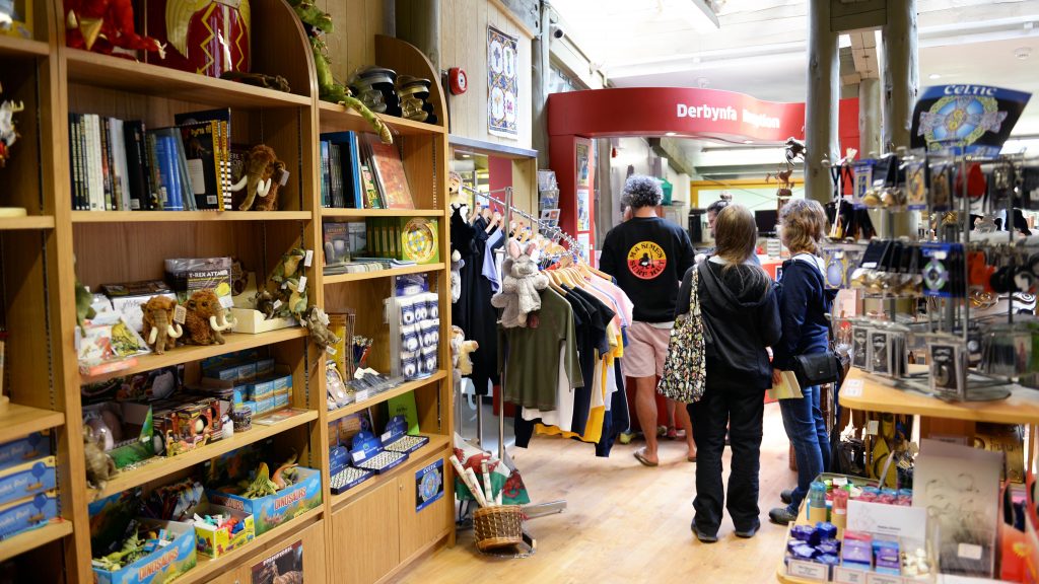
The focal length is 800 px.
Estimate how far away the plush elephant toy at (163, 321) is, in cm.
228.1
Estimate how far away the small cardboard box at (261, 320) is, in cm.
262.9
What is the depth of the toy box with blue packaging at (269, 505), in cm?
264.6
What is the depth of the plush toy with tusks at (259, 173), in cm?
257.6
